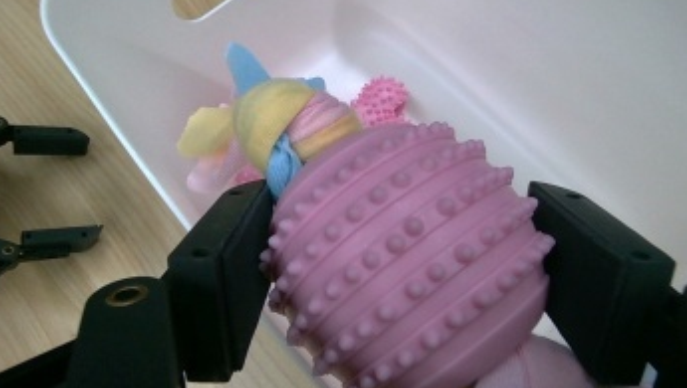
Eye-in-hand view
Of the pair the pink studded rubber ball toy at (x=411, y=265) and the bin at (x=560, y=68), the one farther out is the bin.
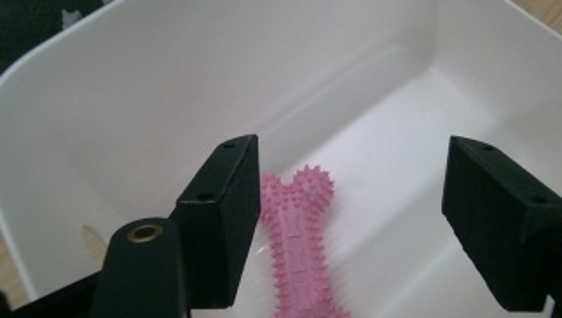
Of the pair the bin at (x=163, y=56) and the pink spiked bone toy at (x=302, y=271), the one farther out is the pink spiked bone toy.
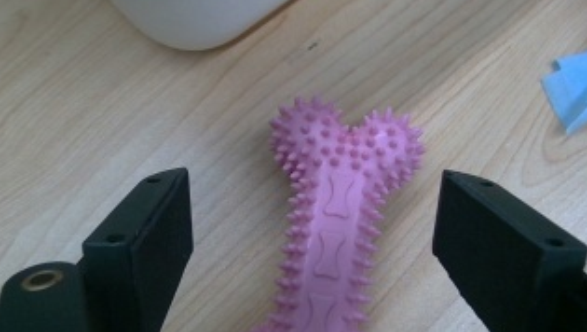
Of the pair the pink spiky bone-shaped toy at (x=332, y=265) and point (x=466, y=219), the one farther out is the pink spiky bone-shaped toy at (x=332, y=265).
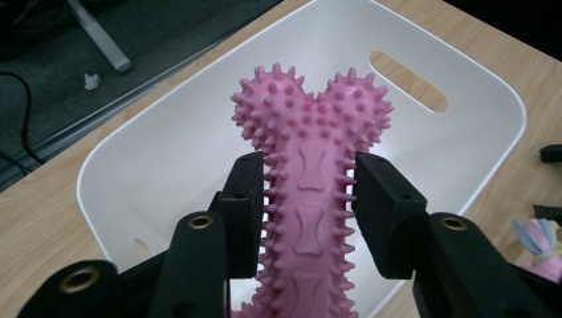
Of the pair point (x=533, y=191) and the pink spiked rubber bone at (x=308, y=179), the one farther out is point (x=533, y=191).
